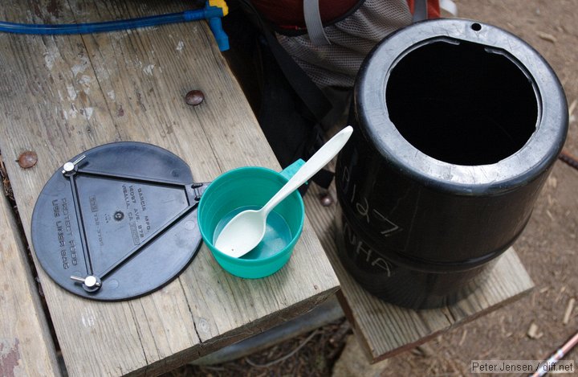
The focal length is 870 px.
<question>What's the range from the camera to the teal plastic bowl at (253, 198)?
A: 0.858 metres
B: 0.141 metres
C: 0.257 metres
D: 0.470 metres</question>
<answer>A: 0.858 metres</answer>
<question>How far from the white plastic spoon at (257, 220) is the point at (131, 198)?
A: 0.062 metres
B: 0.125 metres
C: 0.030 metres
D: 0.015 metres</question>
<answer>B: 0.125 metres</answer>
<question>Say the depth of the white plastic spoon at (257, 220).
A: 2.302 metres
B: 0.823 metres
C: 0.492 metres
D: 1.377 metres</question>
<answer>B: 0.823 metres</answer>
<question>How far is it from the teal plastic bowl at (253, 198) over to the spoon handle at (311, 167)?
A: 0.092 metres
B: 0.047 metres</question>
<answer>A: 0.092 metres</answer>
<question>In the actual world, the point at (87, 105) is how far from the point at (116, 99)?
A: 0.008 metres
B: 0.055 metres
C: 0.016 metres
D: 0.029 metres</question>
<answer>D: 0.029 metres</answer>
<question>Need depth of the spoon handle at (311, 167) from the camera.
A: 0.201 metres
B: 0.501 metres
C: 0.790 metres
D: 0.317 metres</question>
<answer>C: 0.790 metres</answer>
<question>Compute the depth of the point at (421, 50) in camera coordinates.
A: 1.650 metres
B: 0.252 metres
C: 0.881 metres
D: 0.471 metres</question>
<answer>C: 0.881 metres</answer>
